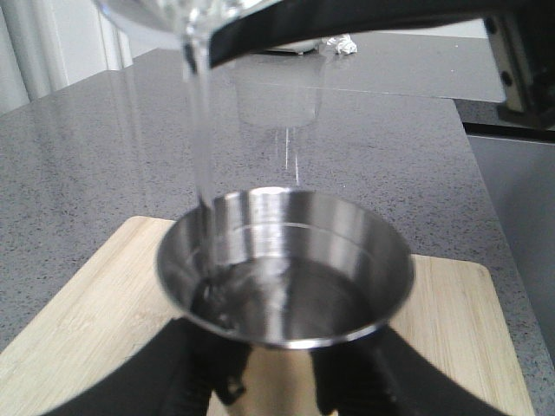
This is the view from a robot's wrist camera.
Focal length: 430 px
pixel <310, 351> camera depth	0.075 m
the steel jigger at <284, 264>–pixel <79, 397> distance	0.092 m
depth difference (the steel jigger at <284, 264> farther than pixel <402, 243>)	0.037 m
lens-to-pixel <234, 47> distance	0.100 m
